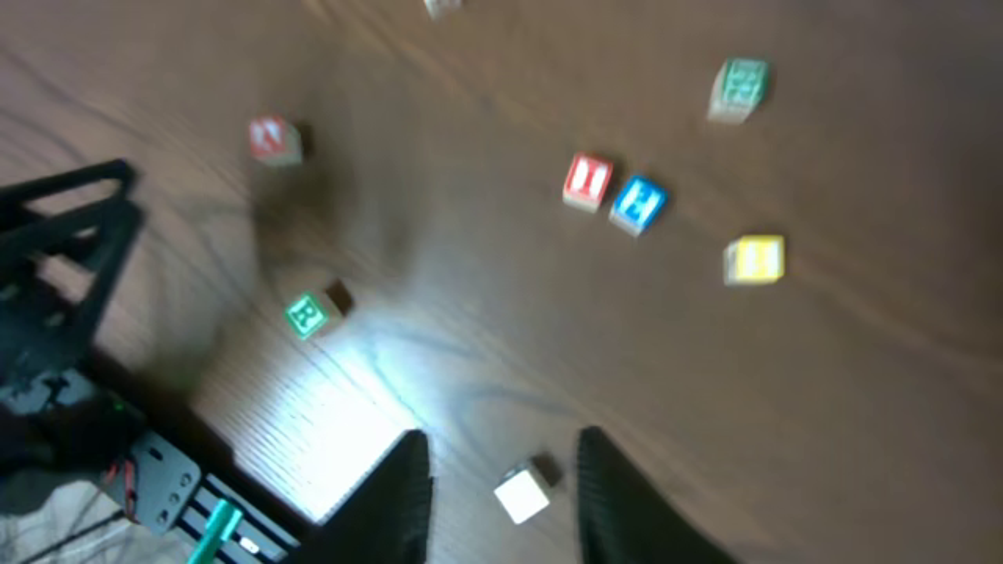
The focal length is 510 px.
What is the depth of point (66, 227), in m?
0.24
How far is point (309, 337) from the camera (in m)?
0.42
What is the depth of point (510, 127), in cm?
43.7
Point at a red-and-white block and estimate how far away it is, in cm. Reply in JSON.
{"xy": [586, 182], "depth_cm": 39.4}
